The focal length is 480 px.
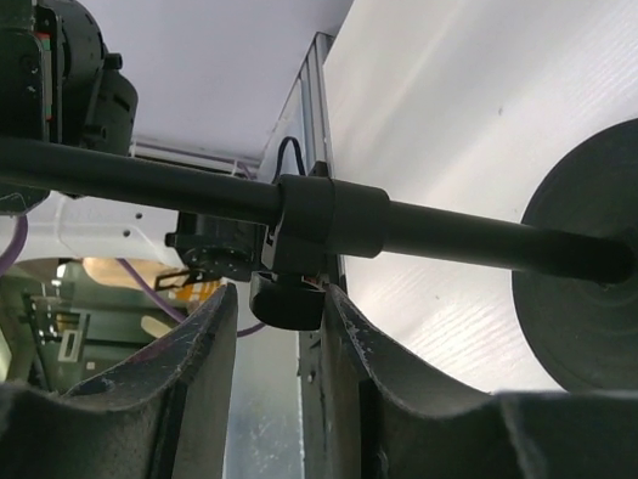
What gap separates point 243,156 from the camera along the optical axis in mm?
841

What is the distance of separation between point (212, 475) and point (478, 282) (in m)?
0.218

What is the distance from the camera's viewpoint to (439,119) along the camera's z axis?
334mm

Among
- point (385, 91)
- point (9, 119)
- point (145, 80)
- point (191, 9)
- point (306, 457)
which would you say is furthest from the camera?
point (145, 80)

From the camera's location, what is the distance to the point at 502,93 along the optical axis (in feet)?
0.903

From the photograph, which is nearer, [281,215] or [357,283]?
[281,215]

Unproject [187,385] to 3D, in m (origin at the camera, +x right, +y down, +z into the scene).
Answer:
(-0.020, 0.022, 0.072)

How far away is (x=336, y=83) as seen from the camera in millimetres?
545

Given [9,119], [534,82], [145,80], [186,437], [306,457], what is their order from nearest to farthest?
[186,437]
[9,119]
[534,82]
[306,457]
[145,80]

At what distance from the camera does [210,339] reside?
97 millimetres

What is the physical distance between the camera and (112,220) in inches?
16.88

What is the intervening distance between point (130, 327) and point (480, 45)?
5.879 metres

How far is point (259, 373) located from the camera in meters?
0.663

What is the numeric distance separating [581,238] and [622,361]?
48mm

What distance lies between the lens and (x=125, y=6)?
578 millimetres

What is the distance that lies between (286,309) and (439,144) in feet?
0.761

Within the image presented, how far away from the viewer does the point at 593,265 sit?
170mm

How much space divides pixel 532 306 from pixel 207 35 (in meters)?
0.562

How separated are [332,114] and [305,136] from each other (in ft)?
0.269

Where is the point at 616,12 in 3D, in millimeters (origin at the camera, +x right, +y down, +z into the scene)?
(130, -99, 212)

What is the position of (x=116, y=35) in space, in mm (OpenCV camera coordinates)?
(-271, -272, 612)

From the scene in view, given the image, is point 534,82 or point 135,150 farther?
point 135,150

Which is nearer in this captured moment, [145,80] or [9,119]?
[9,119]
